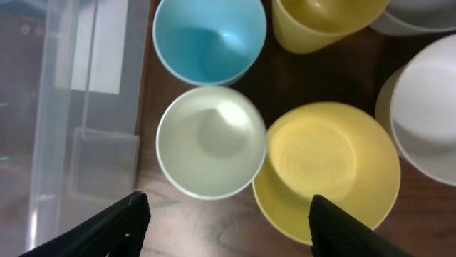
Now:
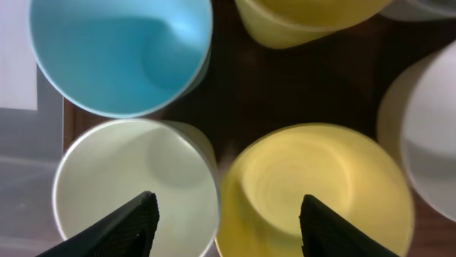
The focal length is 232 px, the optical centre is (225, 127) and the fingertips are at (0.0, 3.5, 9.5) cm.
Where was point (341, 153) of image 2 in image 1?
[348, 132]
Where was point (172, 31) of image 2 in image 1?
[222, 40]
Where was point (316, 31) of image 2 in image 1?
[328, 35]
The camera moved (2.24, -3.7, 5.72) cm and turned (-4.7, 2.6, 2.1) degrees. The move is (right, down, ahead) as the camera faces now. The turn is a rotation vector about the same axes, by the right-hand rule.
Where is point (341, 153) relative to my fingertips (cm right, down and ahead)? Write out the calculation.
In image 1: (348, 132)
Lens distortion: small
Without the rotation = (348, 132) rotated by (4.7, -2.6, -2.1) degrees = (335, 109)
Shift in y = 109 - 153 = -44 px
Pixels from centre = 109 - 127 = -18 px
Depth = (focal length · move down - pixels from centre · move ahead) / shift = (232 · (-3.7) - (-18) · 5.72) / (-44) = (-858.4 - (-102.96)) / (-44) = -755.44 / (-44) = 17.2 cm
Right of the camera = (x - centre x) · depth / focal length = (341 - 225) · 17.2 / 232 = 8.6 cm
Down from the camera = (y - centre y) · depth / focal length = (153 - 127) · 17.2 / 232 = 1.9 cm
From the fingertips = (right, down, depth) - fingertips = (8.6, 1.9, 17.2) - (0.0, 3.5, 9.5) = (8.6, -1.6, 7.7) cm
Between the fingers? no
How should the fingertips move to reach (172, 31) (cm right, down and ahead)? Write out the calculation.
In image 1: (222, 40)
Lens distortion: small
Without the rotation = (222, 40) rotated by (4.7, -2.6, -2.1) degrees = (207, 18)
Shift in x = 207 - 172 = 35 px
Pixels from centre = 207 - 225 = -18 px
Depth = (focal length · move right - pixels from centre · move ahead) / shift = (232 · 2.24 - (-18) · 5.72) / 35 = (519.68 - (-102.96)) / 35 = 622.64 / 35 = 17.8 cm
Right of the camera = (x - centre x) · depth / focal length = (172 - 225) · 17.8 / 232 = -4.1 cm
Down from the camera = (y - centre y) · depth / focal length = (31 - 127) · 17.8 / 232 = -7.4 cm
From the fingertips = (right, down, depth) - fingertips = (-4.1, -7.4, 17.8) - (0.0, 3.5, 9.5) = (-4.1, -10.9, 8.3) cm
Between the fingers? no
